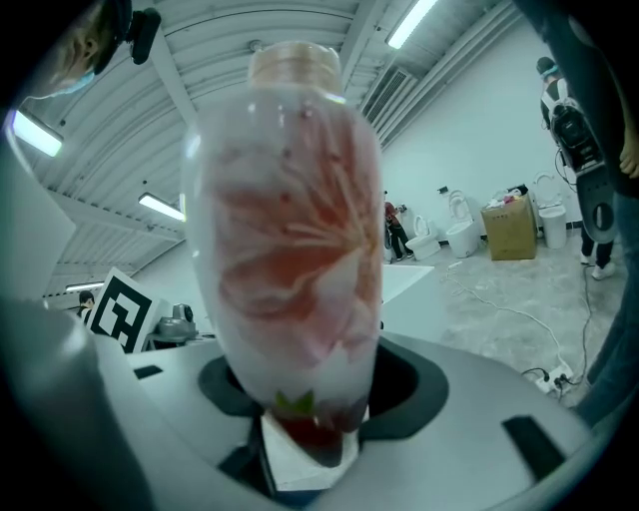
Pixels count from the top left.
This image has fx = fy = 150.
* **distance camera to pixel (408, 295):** 0.89m
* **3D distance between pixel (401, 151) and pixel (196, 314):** 6.16m
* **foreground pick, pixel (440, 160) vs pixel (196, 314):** pixel (440, 160)
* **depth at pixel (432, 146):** 2.00m
